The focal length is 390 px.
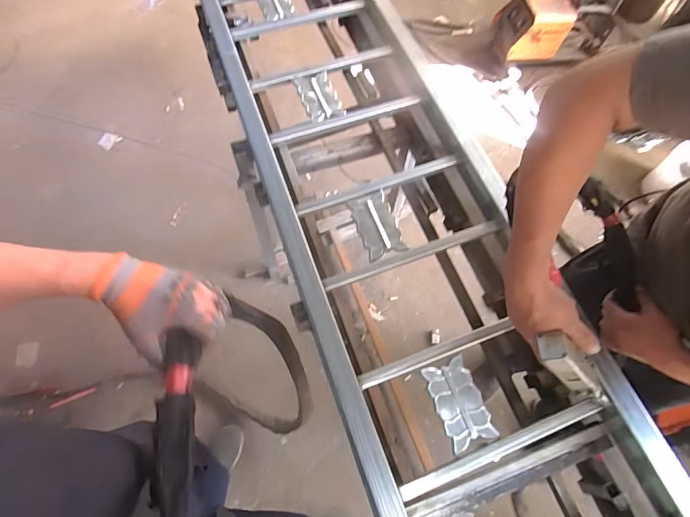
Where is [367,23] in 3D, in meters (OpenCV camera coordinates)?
(0.062, -0.650, 1.078)

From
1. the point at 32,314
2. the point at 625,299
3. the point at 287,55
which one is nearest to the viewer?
the point at 625,299

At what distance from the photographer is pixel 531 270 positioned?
485 mm

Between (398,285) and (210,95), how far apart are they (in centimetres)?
148.9

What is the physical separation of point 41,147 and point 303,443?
2.00 meters

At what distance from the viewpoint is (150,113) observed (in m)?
2.06

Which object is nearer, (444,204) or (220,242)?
(444,204)

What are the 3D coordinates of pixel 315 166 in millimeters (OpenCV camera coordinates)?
(-68, -216, 915)

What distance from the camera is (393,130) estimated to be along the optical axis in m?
0.94

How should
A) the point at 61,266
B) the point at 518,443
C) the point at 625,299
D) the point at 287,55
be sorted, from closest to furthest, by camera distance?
1. the point at 61,266
2. the point at 518,443
3. the point at 625,299
4. the point at 287,55

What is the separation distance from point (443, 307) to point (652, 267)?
979mm

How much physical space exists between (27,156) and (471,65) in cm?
253.7

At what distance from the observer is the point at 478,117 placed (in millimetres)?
2321

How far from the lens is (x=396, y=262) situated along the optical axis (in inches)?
28.54

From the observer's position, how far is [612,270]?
0.73 m

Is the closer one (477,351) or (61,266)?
(61,266)

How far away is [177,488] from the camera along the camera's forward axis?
0.38 meters

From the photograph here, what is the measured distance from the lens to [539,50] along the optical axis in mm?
2164

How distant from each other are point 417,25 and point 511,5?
1.888ft

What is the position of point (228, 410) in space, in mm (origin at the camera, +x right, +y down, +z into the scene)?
(-422, 550, 1409)

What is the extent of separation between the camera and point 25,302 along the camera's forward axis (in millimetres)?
1553

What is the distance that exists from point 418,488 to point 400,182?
1.798 ft
